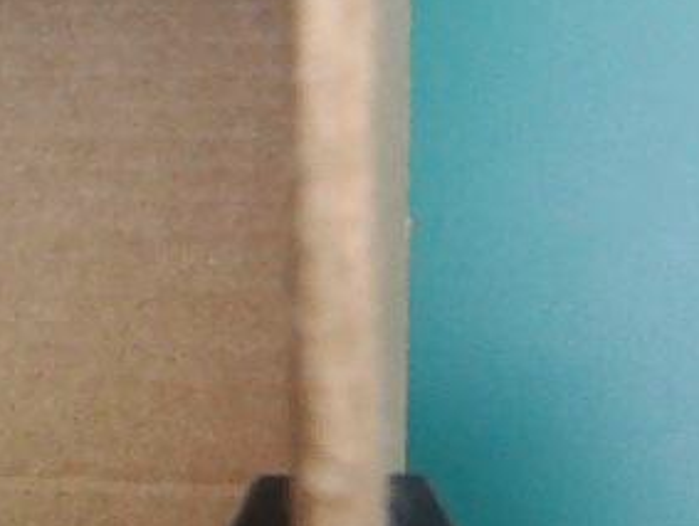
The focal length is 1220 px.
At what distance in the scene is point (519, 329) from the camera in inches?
13.38

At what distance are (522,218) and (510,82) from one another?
0.04 metres

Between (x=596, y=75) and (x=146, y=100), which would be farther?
(x=596, y=75)

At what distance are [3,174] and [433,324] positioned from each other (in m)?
0.20

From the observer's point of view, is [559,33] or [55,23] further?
[559,33]

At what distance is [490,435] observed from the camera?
333 mm

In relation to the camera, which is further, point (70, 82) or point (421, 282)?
point (421, 282)

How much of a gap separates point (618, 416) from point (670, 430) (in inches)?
0.53

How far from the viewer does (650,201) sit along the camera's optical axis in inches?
13.40

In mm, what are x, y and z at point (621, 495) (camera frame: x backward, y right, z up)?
(-321, 71, -60)

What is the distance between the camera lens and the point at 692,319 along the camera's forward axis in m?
0.33

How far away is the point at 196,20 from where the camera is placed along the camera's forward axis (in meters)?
0.17

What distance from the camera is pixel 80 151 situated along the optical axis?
167mm

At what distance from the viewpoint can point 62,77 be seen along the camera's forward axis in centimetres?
16.7

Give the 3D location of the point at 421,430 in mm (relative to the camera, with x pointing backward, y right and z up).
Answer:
(-338, 20, -46)

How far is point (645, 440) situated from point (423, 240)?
8.3 cm

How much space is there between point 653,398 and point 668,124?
7.8 cm

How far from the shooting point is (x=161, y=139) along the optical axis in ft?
0.55

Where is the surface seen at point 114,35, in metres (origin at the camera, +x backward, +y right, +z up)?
(-0.166, -0.032, 0.031)

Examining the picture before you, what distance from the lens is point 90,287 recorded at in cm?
16.9
